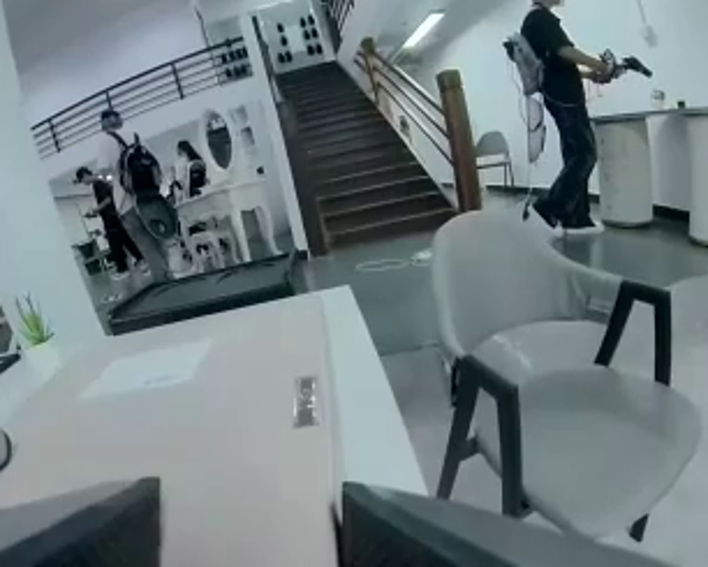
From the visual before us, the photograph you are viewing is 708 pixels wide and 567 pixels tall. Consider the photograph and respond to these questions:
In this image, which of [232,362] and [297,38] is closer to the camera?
[232,362]

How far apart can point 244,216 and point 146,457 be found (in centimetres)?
314.1

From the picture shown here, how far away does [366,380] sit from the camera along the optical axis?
308 mm

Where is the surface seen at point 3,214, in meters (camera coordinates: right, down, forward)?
(-1.182, -0.283, 0.815)

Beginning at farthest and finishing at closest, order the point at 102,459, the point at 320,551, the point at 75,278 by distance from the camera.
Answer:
the point at 75,278 → the point at 102,459 → the point at 320,551

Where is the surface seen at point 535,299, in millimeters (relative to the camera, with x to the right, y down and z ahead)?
(437, 33, 839)

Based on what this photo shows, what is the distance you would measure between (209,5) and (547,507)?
844.9 cm

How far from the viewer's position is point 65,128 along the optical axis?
5.167m

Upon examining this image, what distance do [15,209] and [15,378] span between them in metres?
0.864

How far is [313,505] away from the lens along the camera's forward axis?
0.094m

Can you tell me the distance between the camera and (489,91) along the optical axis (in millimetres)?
4181

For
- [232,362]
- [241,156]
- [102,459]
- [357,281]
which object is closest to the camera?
[102,459]

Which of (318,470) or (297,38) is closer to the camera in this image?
(318,470)

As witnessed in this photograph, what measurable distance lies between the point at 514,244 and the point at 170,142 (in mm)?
6893

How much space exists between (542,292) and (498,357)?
18.5 cm

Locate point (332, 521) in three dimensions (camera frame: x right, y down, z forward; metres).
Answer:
(-0.003, 0.070, 0.091)

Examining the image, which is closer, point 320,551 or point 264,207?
point 320,551

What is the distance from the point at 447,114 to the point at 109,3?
681.9cm

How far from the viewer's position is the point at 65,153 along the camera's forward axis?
5295 millimetres

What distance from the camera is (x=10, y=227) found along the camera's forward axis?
2.748 ft

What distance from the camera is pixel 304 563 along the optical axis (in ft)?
0.254

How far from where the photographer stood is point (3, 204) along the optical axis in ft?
2.664

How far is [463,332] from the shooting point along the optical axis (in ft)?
2.405
